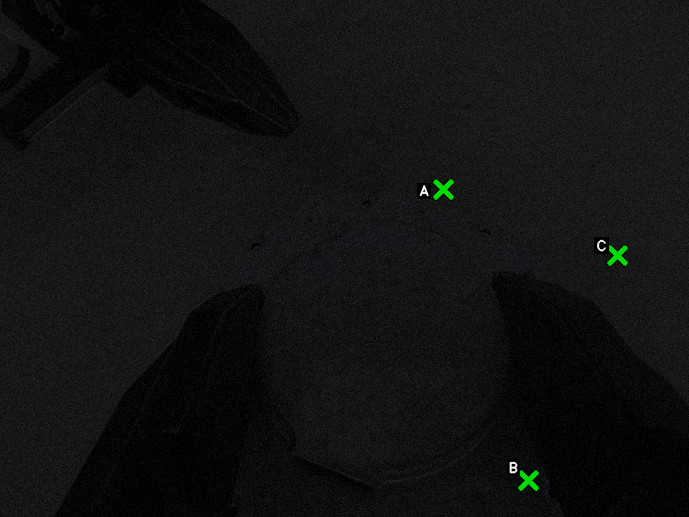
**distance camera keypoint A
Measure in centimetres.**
16.7 cm

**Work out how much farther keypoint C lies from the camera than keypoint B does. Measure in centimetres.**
6.0 cm

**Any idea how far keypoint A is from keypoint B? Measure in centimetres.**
11.1 cm

